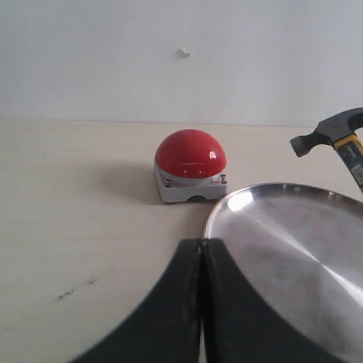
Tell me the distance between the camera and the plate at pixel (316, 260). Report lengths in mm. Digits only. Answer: 410
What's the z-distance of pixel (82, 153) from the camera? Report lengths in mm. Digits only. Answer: 550
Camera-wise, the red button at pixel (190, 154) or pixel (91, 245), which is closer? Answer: pixel (91, 245)
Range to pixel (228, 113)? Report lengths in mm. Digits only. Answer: 672
